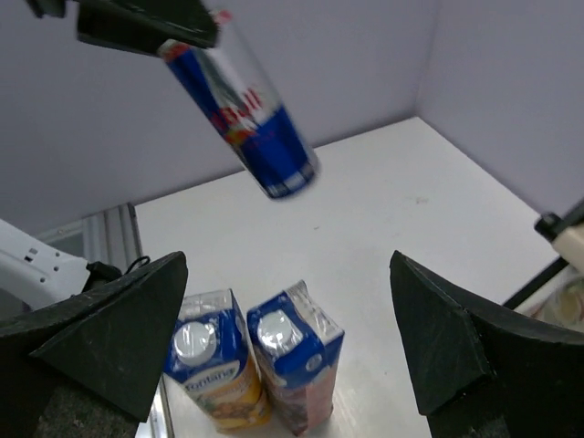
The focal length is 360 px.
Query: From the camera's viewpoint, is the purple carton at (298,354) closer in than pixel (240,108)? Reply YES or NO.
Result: NO
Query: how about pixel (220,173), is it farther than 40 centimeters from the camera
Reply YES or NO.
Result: YES
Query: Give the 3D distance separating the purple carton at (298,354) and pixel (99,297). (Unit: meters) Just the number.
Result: 0.219
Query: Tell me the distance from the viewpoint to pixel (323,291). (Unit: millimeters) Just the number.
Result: 581
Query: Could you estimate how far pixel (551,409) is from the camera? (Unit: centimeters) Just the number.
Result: 5.7
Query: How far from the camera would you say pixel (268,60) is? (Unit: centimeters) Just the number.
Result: 65.9
